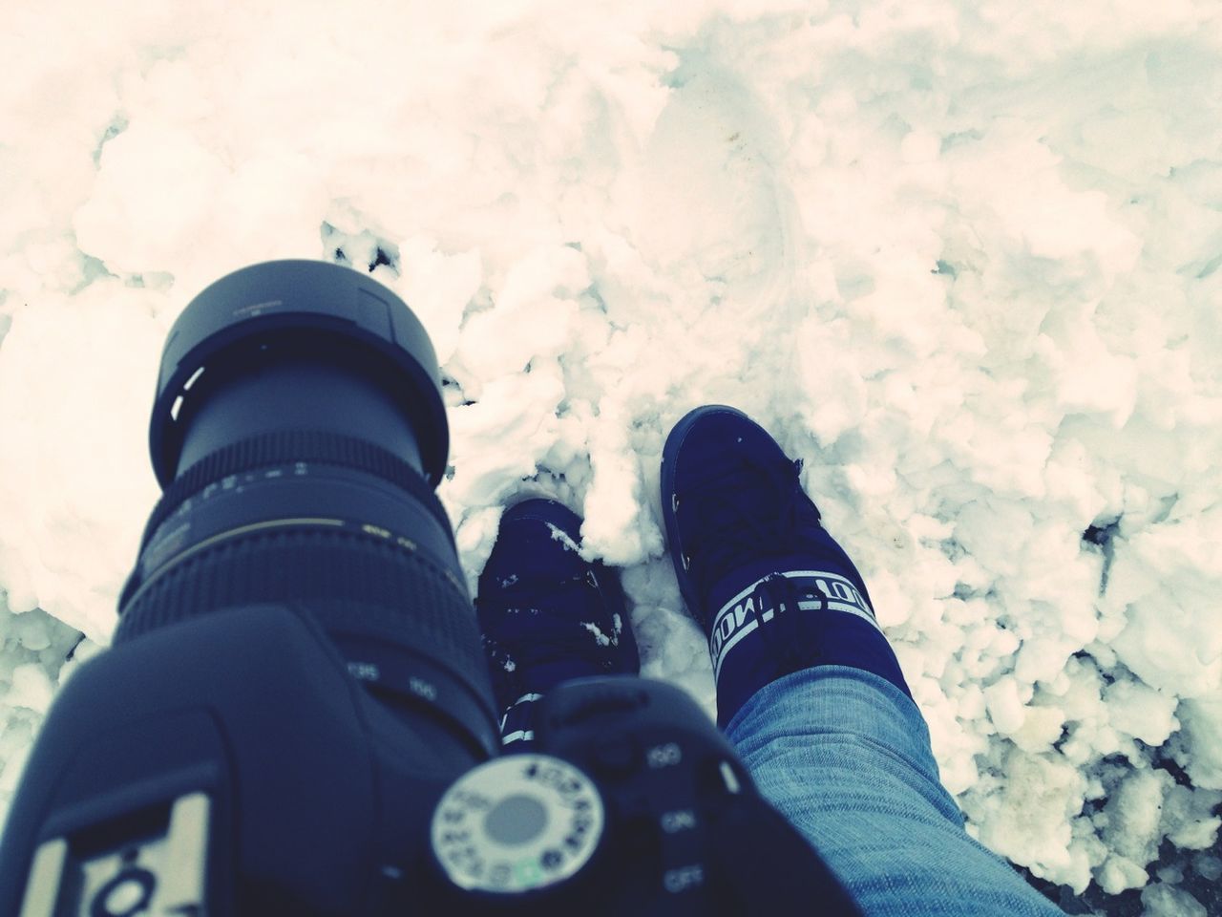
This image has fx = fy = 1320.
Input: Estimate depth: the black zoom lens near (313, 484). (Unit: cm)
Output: 34.1 cm.
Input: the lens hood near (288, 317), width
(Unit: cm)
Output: 7.6 cm.
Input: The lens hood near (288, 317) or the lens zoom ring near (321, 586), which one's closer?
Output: The lens zoom ring.
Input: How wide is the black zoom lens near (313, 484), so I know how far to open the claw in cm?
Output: 9.6 cm.
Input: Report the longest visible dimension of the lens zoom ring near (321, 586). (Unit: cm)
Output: 7.8 cm.
